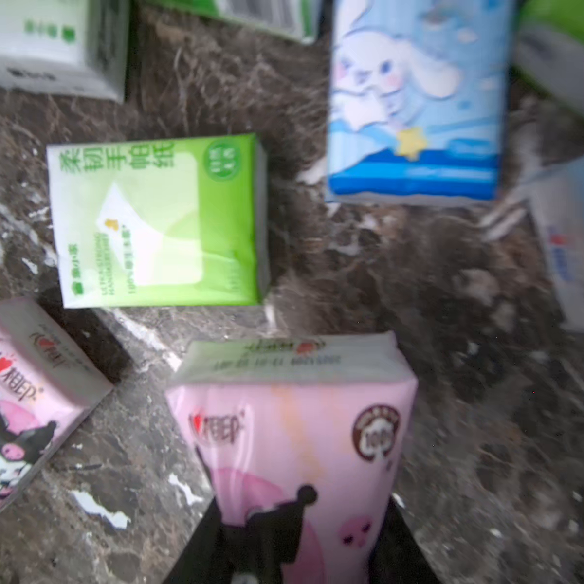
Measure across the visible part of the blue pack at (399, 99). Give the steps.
Real size: about 5.2 cm
Endpoints: (330, 97), (506, 104)
Apparent size = sqrt((506 - 330)^2 + (104 - 97)^2) = 176 px
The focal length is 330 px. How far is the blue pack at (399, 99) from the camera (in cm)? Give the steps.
Distance from the camera = focal length * real size / apparent size = 330 * 5.2 / 176 = 9.8 cm
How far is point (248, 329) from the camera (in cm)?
13.9
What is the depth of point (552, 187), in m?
0.105
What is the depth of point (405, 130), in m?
0.098
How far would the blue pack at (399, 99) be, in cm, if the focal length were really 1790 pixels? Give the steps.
Distance from the camera = focal length * real size / apparent size = 1790 * 5.2 / 176 = 52.9 cm
